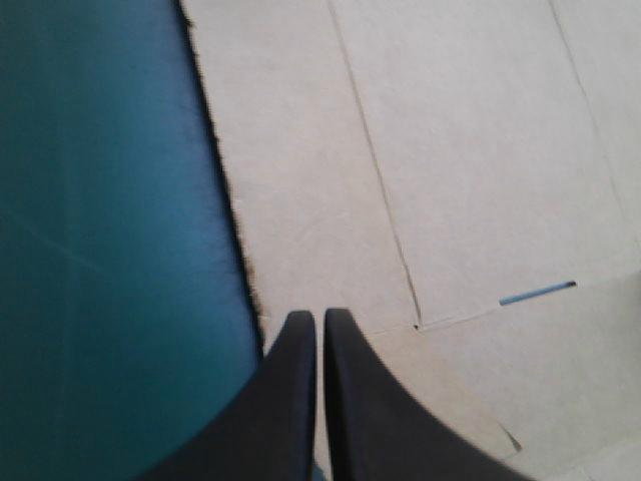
Straight-line distance, the surface at [581, 269] to the box @ [451, 150]? I need it in cm. 12.1 cm
Of the box @ [451, 150] and the surface at [152, 222], which one is farther from the camera? the box @ [451, 150]
How far away from the viewer does the surface at [390, 206] sit? I need it in cm. 31.9 cm
